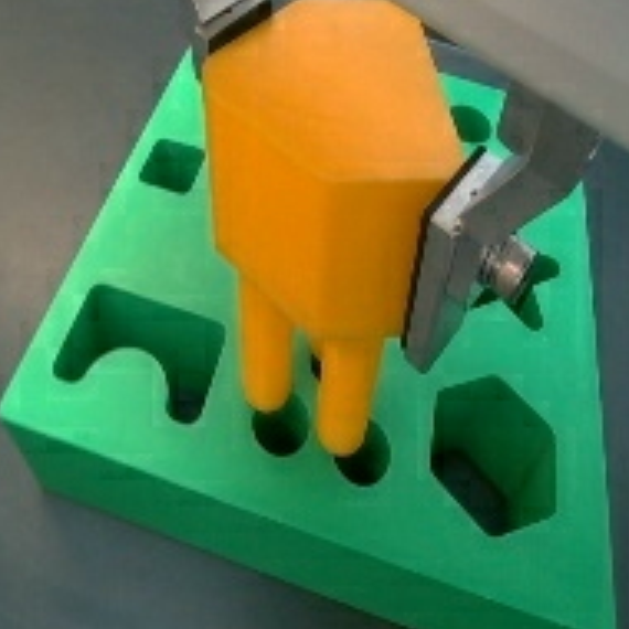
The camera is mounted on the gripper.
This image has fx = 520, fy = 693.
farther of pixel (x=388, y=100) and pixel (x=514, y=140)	pixel (x=388, y=100)
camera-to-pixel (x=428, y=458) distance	19.6 cm
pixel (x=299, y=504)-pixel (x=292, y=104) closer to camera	pixel (x=292, y=104)
